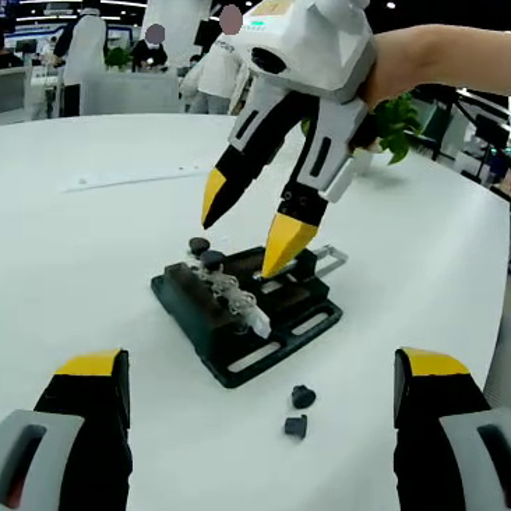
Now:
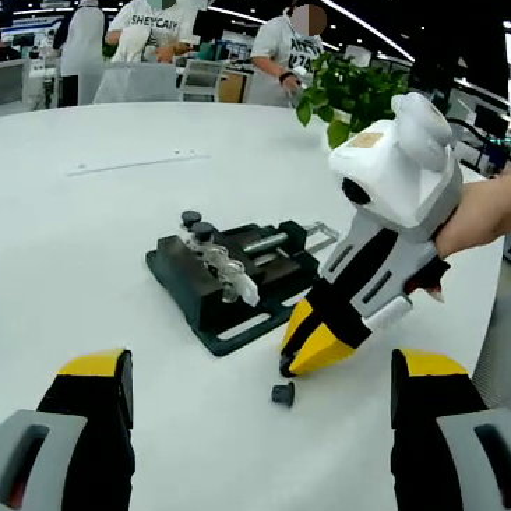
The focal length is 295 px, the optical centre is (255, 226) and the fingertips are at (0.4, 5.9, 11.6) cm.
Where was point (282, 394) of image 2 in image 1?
[295, 427]
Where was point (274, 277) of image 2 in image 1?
[284, 305]
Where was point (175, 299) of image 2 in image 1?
[183, 329]
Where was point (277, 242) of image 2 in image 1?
[287, 268]
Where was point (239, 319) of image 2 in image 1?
[249, 349]
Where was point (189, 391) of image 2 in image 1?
[198, 422]
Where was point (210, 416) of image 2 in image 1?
[220, 449]
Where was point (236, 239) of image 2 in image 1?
[245, 265]
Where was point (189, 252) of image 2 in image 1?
[197, 281]
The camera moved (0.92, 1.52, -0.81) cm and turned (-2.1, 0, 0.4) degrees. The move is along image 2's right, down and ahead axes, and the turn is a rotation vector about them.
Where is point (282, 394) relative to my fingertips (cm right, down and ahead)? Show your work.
Match in image 1: (295, 427)
Lens distortion: too large to triangulate
Estimated depth ≈ 18.3 cm
Right of the camera ≈ 1.9 cm
Down from the camera ≈ 11.9 cm
From the fingertips = (right, down, depth) − fingertips = (1.9, 11.9, 18.3) − (0.4, 5.9, 11.6) = (1.5, 6.0, 6.7) cm
Is that point where the fingertips would close? no
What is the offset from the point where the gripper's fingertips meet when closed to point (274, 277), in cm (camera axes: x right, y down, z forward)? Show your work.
Match in image 1: (284, 305)
Lens distortion: too large to triangulate
Estimated depth ≈ 27.0 cm
Right of the camera = (x − centre x) × depth / focal length = (274 − 255) × 27.0 / 295 = 1.7 cm
Down from the camera = (y − centre y) × depth / focal length = (277 − 226) × 27.0 / 295 = 4.7 cm
From the fingertips = (right, down, depth) − fingertips = (1.7, 4.7, 27.0) − (0.4, 5.9, 11.6) = (1.3, -1.2, 15.4) cm
Is that point where the fingertips would close? no
